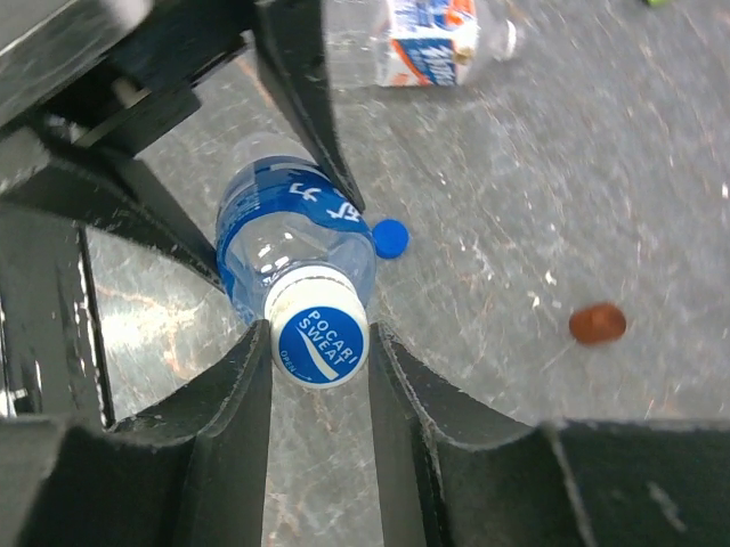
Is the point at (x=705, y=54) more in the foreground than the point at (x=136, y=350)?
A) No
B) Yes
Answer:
A
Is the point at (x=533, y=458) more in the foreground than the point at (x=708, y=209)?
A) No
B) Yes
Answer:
B
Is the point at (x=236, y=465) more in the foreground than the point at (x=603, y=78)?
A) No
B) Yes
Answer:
B
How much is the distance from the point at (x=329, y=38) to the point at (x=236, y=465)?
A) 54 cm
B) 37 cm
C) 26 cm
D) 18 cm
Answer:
B
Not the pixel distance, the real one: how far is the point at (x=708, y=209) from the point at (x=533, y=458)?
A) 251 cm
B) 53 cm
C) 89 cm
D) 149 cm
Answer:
B
